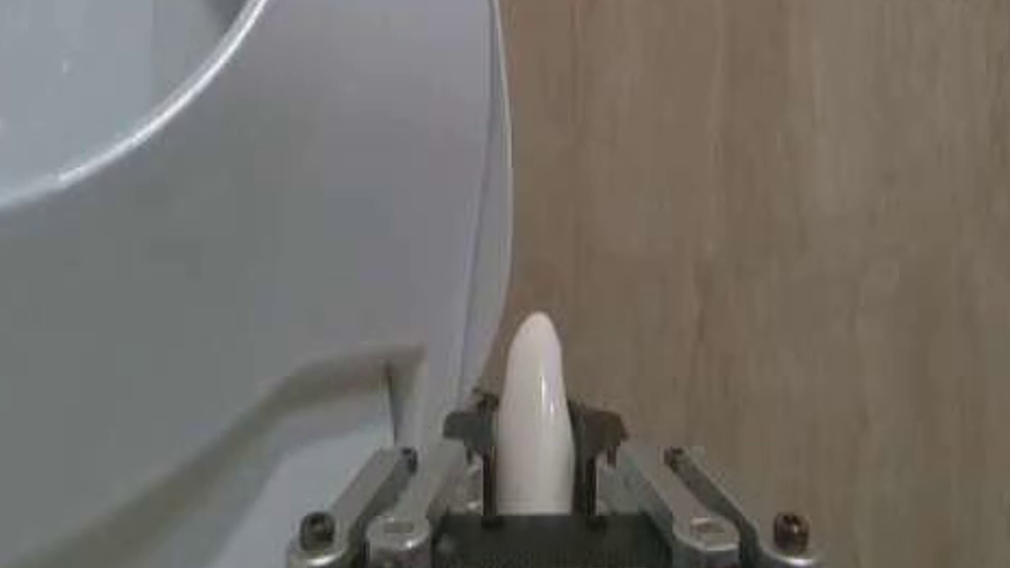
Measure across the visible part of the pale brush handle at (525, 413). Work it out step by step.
Real size ≈ 1.9 cm
Edges: (497, 413), (569, 413)
Apparent size = 569 - 497 = 72 px
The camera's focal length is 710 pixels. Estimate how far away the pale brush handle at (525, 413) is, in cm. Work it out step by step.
Depth = focal length * real size / apparent size = 710 * 1.9 / 72 = 18.7 cm
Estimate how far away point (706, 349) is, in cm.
50.8
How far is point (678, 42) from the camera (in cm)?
52.6
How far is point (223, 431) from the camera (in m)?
0.20
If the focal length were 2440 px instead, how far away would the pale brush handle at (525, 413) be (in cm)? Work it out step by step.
Depth = focal length * real size / apparent size = 2440 * 1.9 / 72 = 64.4 cm
